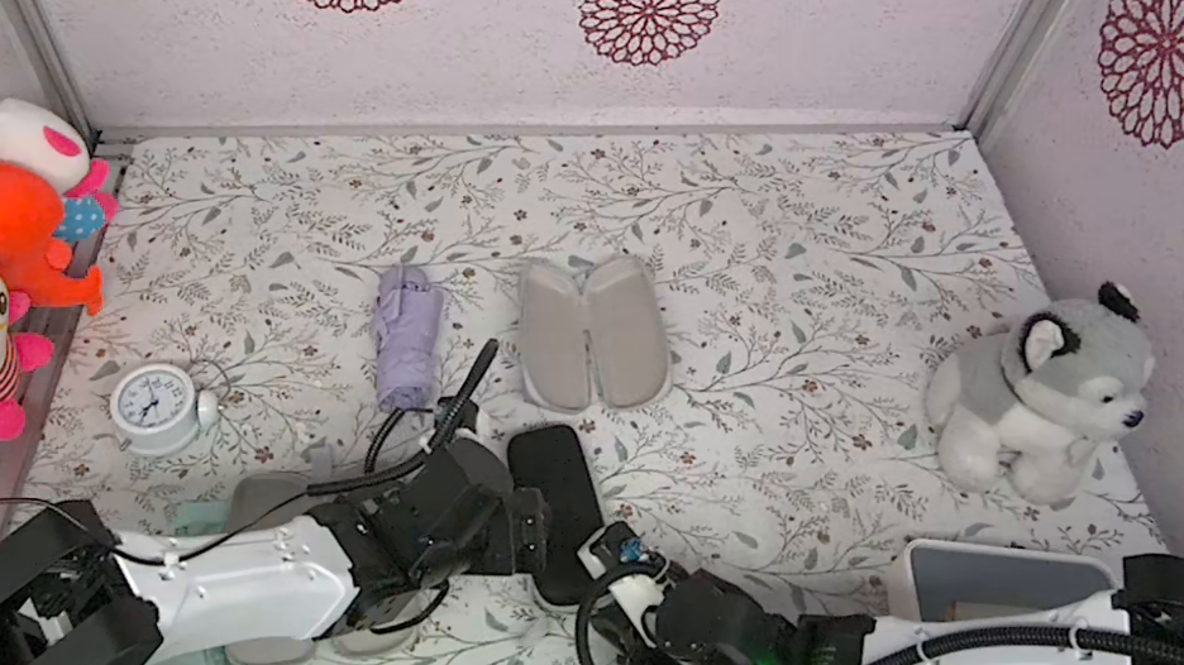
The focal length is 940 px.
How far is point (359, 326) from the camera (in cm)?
105.1
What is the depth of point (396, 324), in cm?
100.0
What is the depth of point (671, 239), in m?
1.13
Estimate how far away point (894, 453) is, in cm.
95.7
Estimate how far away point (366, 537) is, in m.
0.66
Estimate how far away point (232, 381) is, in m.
1.00
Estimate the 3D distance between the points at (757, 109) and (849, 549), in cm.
60.1
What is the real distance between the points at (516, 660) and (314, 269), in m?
0.49
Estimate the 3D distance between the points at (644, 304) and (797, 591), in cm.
32.6
